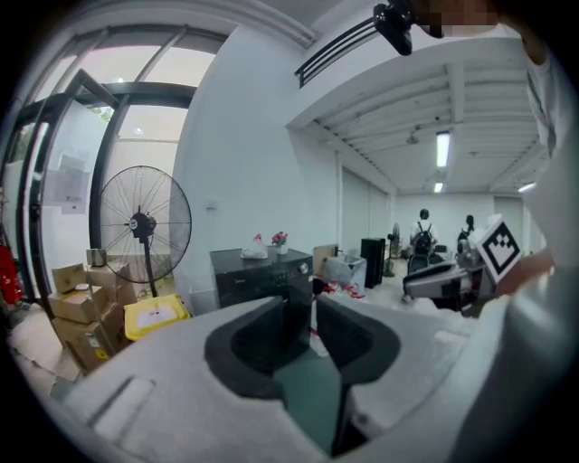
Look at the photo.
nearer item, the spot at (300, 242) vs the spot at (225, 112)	spot at (225, 112)
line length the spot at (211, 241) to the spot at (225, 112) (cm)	135.0
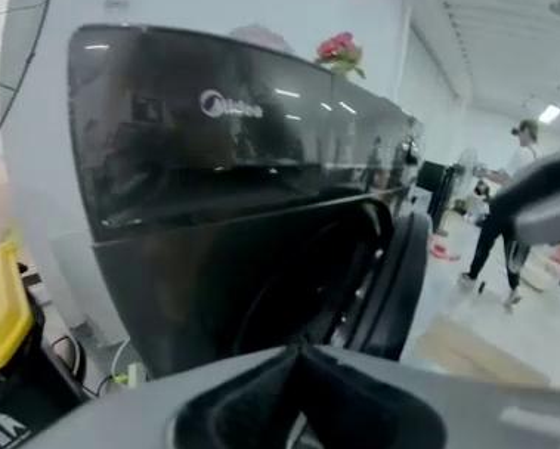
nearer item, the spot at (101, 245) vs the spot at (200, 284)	spot at (101, 245)
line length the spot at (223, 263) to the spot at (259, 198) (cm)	6.9
